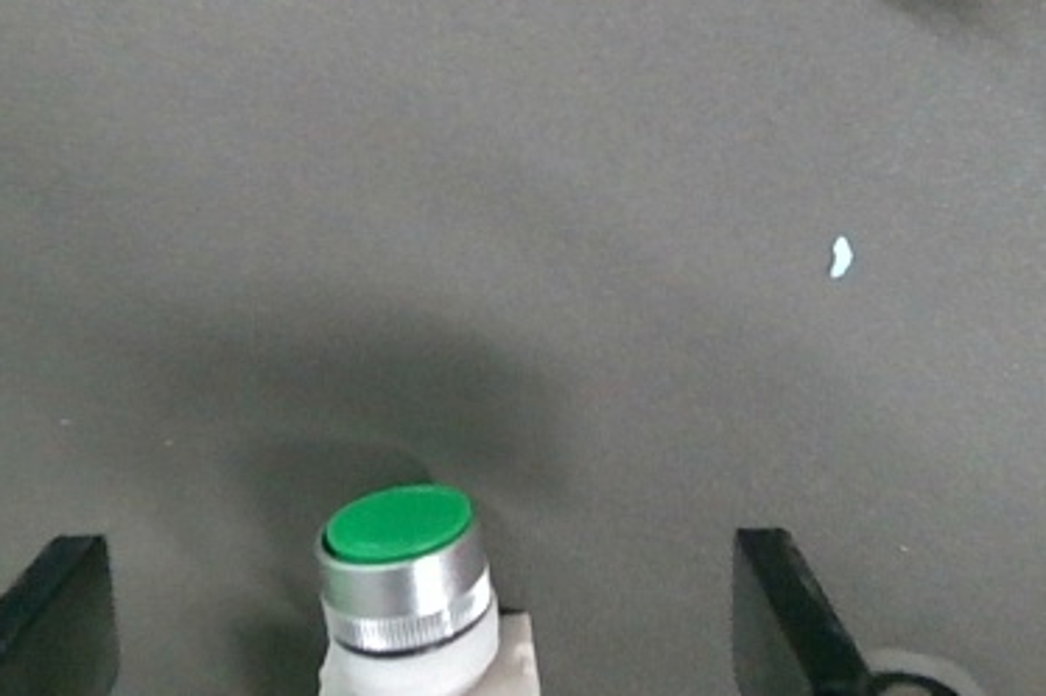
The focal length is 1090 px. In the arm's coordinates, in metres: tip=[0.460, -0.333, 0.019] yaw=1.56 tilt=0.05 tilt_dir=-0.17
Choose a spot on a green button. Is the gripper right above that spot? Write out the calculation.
Green button: at (404, 521)
Going straight down, the gripper lands at: (427, 601)
Error right in the picture ≈ -0.004 m
Error up in the picture ≈ 0.008 m
Picture right, in the arm's axes = (cos(yaw), sin(yaw)) = (cos(1.56), sin(1.56)) = (0.011, 1.000)
Picture up, in the arm's axes = (-sin(yaw), cos(yaw)) = (-1.000, 0.011)
Move = error right × picture right + error up × picture up = -0.004 × (0.011, 1.000) + 0.008 × (-1.000, 0.011) = (-0.008, -0.004) m
New position = tip + move = (0.460, -0.333) + (-0.008, -0.004) = (0.452, -0.337) m
Length of the move = √((-0.008)² + (-0.004)²) = 0.009 m
Lined up (within 0.02 m)? 0.009 < 0.02, so yes
